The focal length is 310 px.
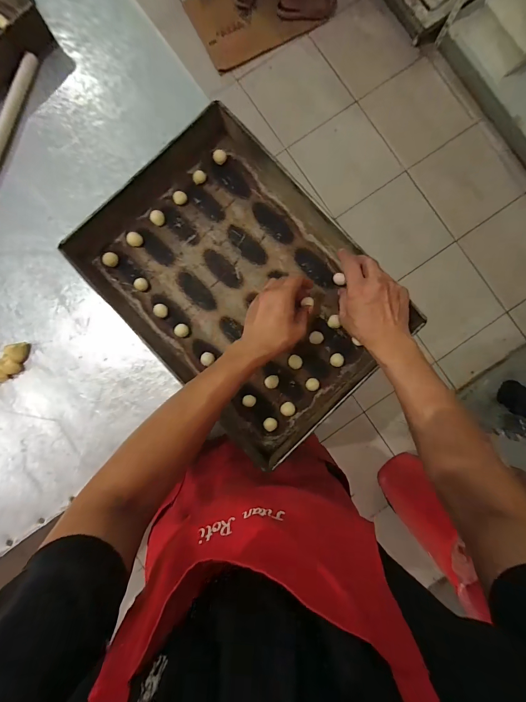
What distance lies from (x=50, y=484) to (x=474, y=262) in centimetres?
176.8

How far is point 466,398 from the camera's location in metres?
1.375

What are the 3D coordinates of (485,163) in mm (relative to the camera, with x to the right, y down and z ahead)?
(1013, -856, 1416)

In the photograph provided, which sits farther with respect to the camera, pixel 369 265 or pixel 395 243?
pixel 395 243

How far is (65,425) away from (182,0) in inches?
80.50

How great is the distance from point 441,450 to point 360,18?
6.661 ft

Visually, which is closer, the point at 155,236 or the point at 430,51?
the point at 155,236

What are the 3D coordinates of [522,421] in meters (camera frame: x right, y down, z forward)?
(0.942, 0.256, 1.128)

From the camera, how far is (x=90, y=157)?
0.572 metres

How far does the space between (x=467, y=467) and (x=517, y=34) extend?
175.1 cm

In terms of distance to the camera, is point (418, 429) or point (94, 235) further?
point (94, 235)

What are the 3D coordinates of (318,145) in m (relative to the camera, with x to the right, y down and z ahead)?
(0.267, -0.980, 1.481)

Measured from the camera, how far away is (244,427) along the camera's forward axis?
55.2cm

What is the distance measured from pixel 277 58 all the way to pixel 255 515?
76.14 inches

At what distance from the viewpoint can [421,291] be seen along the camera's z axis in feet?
4.831

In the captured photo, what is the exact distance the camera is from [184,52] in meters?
1.410

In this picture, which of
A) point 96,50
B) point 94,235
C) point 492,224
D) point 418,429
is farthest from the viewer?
point 492,224

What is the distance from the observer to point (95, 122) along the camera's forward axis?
577 millimetres

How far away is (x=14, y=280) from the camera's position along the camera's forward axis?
0.558m

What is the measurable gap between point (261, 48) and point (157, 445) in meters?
1.923

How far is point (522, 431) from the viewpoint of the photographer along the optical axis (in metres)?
1.116

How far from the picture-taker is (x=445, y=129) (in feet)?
4.919

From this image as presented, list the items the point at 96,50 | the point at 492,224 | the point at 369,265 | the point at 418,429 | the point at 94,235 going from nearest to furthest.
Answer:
1. the point at 418,429
2. the point at 369,265
3. the point at 94,235
4. the point at 96,50
5. the point at 492,224
